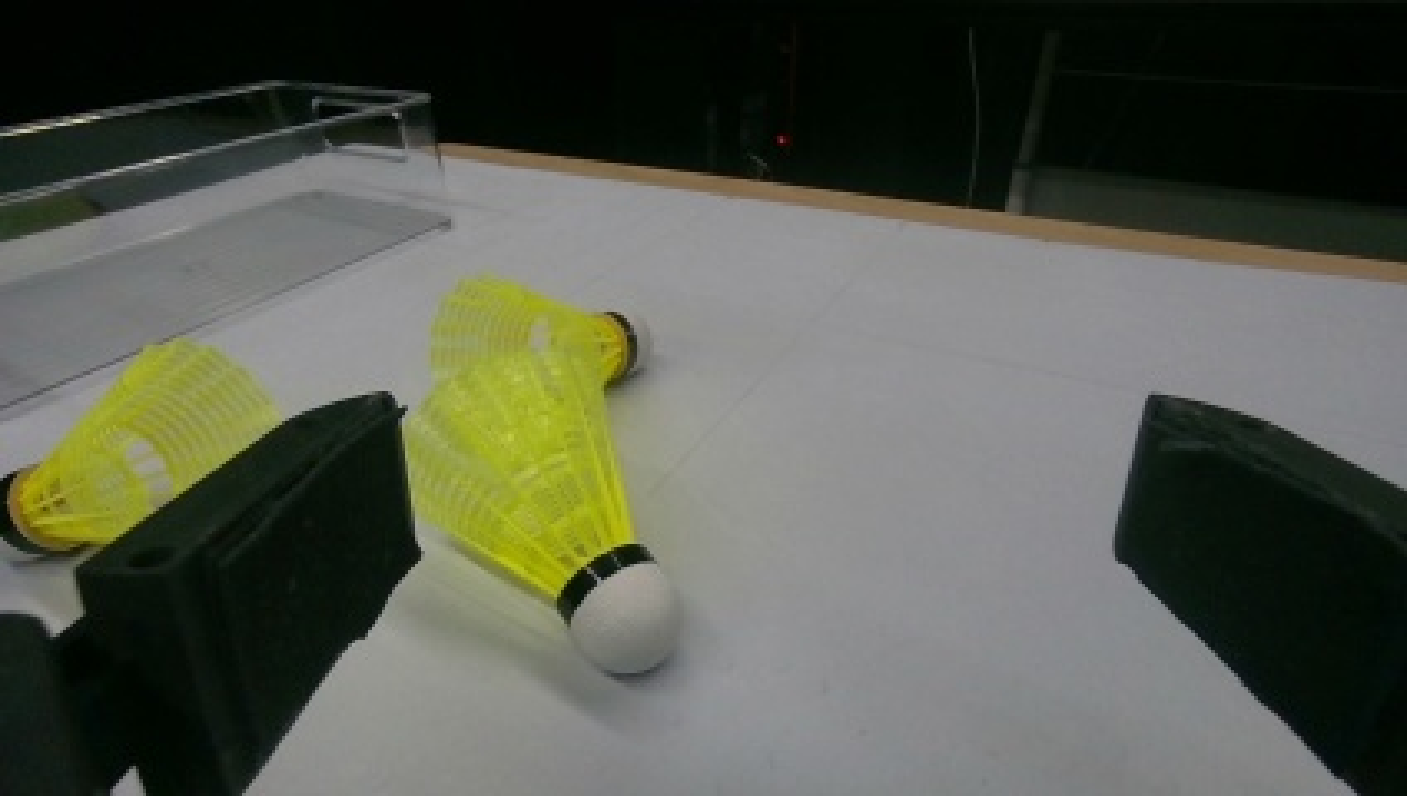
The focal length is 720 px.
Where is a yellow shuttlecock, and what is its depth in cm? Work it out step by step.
Location: (496, 316)
Edge pixels: (432, 325), (648, 333)
Span in pixels = √((648 - 432)² + (333 - 325)²) = 216 px
Physical span ≈ 7.9 cm
Distance = focal length × physical span / span in pixels = 720 × 7.9 / 216 = 26.3 cm
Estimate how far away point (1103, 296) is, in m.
0.346
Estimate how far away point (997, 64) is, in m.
1.053
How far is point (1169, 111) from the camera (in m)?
1.010
